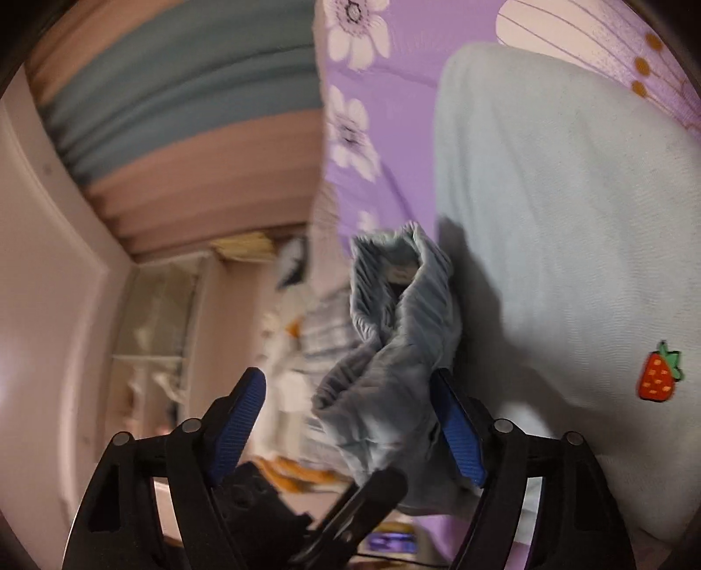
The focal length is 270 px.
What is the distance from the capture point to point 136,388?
137.8 centimetres

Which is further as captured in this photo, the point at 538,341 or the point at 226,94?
the point at 226,94

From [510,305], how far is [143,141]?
1.819m

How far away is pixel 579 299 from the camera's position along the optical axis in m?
0.079

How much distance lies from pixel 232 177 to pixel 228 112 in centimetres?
43.6

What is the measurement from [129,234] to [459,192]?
229.8 cm

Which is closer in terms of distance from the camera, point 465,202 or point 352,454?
point 352,454

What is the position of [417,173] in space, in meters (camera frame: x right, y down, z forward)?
(0.081, -0.154, 0.293)

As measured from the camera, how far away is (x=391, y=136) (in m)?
0.382

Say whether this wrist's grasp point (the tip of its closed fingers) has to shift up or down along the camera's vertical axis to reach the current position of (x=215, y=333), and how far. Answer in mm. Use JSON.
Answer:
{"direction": "down", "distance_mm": 181}

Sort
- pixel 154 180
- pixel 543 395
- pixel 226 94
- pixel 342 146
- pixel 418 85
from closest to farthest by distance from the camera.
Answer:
pixel 543 395 < pixel 418 85 < pixel 342 146 < pixel 226 94 < pixel 154 180

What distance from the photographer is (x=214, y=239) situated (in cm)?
177.3

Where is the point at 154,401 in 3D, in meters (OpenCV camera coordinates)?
(-1.304, 0.669, 1.369)

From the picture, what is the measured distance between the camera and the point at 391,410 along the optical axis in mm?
112

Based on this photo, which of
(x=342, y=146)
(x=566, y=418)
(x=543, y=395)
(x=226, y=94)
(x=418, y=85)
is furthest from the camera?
(x=226, y=94)

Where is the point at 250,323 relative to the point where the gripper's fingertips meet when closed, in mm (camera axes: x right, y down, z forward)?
(-653, 110, 1562)

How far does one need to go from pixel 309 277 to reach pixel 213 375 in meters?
0.888

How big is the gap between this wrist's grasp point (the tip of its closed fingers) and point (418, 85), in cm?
29.7

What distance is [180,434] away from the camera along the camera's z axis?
64 millimetres

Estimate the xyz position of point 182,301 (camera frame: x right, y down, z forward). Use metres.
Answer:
(-1.183, 0.002, 1.648)

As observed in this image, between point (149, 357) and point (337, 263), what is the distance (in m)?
1.491

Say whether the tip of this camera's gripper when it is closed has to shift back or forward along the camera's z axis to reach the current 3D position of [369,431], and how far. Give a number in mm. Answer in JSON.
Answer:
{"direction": "back", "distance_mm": 19}

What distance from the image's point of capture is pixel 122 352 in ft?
4.875

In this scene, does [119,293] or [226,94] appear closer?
[226,94]

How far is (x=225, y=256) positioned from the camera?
1.809m

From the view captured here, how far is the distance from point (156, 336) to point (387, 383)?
6.536 feet

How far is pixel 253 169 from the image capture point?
1.387 meters
